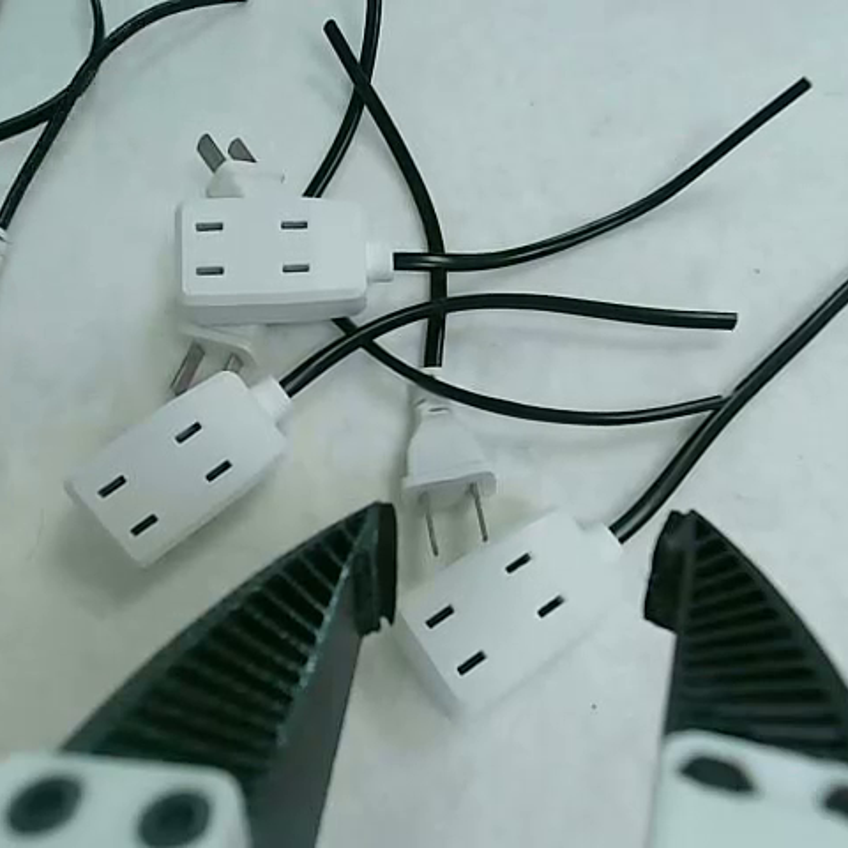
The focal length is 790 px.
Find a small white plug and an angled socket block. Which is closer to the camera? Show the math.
Small white plug: pixel (446, 461), depth ≈ 20.4 cm
Angled socket block: pixel (509, 610), depth ≈ 17.9 cm
Compare the depths: 17.9 < 20.4
Closer to the camera: angled socket block
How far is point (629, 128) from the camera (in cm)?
25.3
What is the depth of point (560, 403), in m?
0.22
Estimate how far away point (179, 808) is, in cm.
7.1
